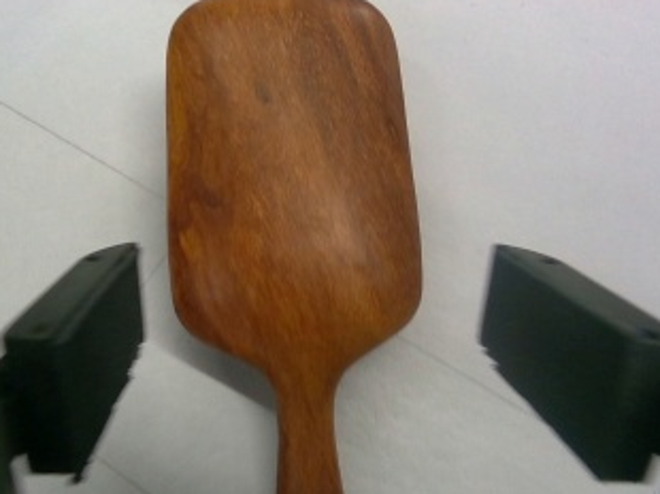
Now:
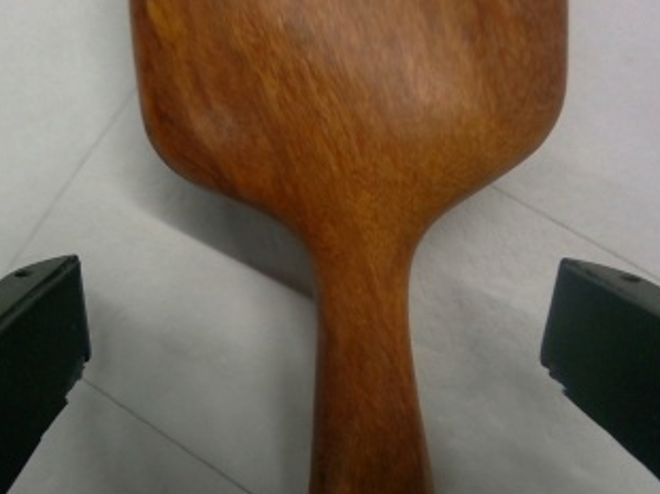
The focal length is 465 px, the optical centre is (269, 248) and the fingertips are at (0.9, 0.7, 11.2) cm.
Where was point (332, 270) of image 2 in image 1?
[287, 399]
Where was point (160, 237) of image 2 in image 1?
[173, 368]
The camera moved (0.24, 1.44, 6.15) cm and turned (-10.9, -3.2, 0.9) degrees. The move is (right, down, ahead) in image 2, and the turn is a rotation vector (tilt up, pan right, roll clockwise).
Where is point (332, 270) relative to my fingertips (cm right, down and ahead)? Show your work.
Match in image 1: (287, 399)
Lens distortion: small
With the camera's turn undone = (287, 399) rotated by (10.9, 3.2, -0.9) degrees = (313, 306)
Shift in y = 306 - 270 = 36 px
Pixels from centre = 306 - 248 = 58 px
Depth = (focal length * move down - pixels from centre * move ahead) / shift = (465 * 1.44 - 58 * 6.15) / 36 = (669.6 - 356.7) / 36 = 312.9 / 36 = 8.7 cm
Right of the camera = (x - centre x) * depth / focal length = (332 - 269) * 8.7 / 465 = 1.2 cm
Down from the camera = (y - centre y) * depth / focal length = (270 - 248) * 8.7 / 465 = 0.4 cm
From the fingertips = (right, down, depth) - fingertips = (1.2, 0.4, 8.7) - (0.9, 0.7, 11.2) = (0.3, -0.3, -2.5) cm
Between the fingers? maybe
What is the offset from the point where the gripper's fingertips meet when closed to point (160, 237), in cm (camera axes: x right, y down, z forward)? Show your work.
Match in image 1: (173, 368)
Lens distortion: small
With the camera's turn undone = (173, 368) rotated by (10.9, 3.2, -0.9) degrees = (203, 278)
Shift in x = 203 - 160 = 43 px
Pixels from centre = 203 - 269 = -66 px
Depth = (focal length * move right - pixels from centre * move ahead) / shift = (465 * 0.24 - (-66) * 6.15) / 43 = (111.6 - (-405.9)) / 43 = 517.5 / 43 = 12.0 cm
Right of the camera = (x - centre x) * depth / focal length = (160 - 269) * 12.0 / 465 = -2.8 cm
Down from the camera = (y - centre y) * depth / focal length = (237 - 248) * 12.0 / 465 = -0.3 cm
From the fingertips = (right, down, depth) - fingertips = (-2.8, -0.3, 12.0) - (0.9, 0.7, 11.2) = (-3.7, -1.0, 0.8) cm
Between the fingers? maybe
